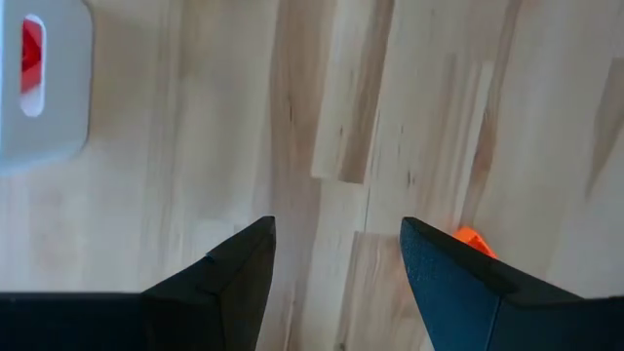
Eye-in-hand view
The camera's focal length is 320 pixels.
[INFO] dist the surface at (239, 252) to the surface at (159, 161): 8.1 inches.
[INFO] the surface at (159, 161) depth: 9.8 inches.
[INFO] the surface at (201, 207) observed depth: 10.1 inches.
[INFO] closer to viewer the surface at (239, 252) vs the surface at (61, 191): The surface at (239, 252).
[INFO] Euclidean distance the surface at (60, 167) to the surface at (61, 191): 0.8 inches.
